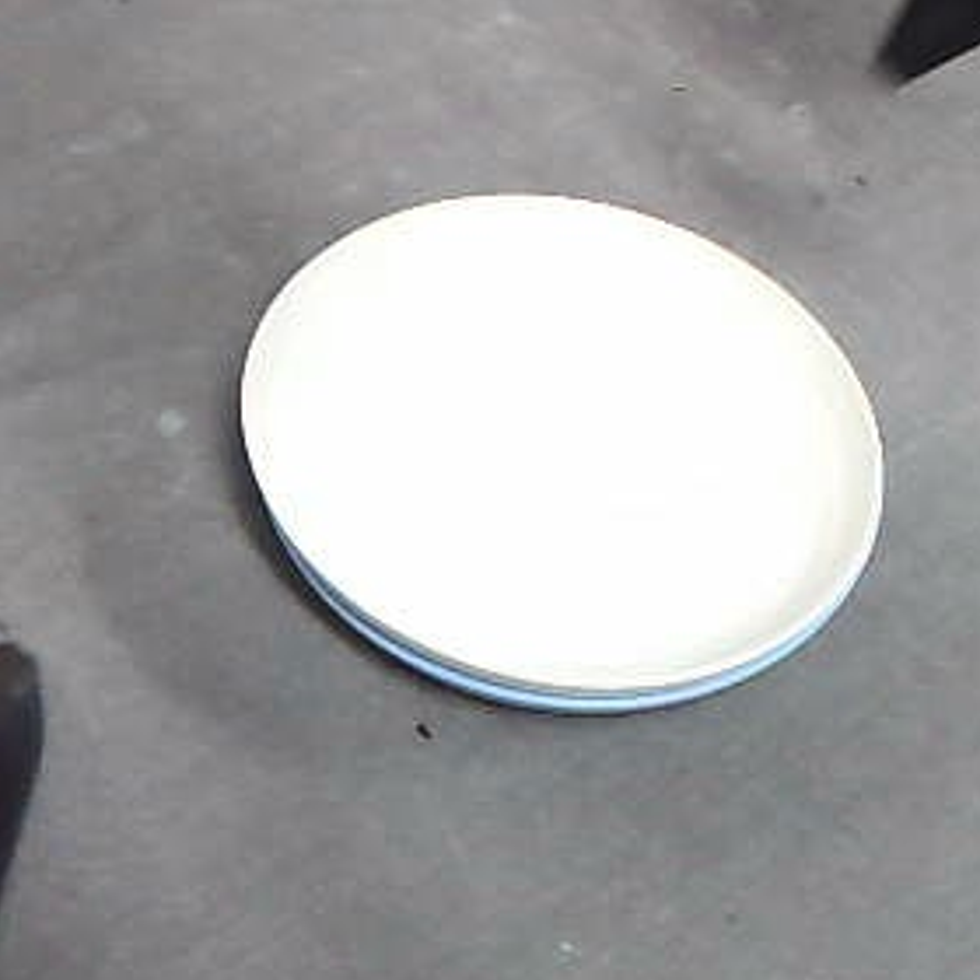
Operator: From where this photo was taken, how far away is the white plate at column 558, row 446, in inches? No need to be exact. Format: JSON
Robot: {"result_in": 20}
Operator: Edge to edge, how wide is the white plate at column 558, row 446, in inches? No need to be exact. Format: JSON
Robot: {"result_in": 8}
